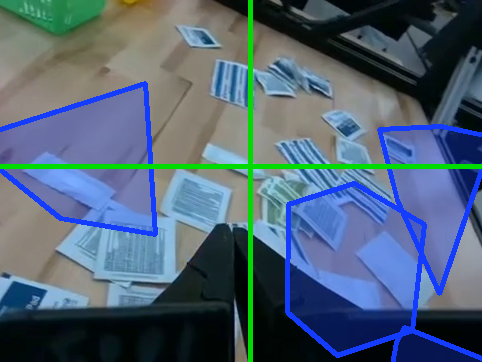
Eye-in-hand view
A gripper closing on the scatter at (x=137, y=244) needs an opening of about 50 mm.
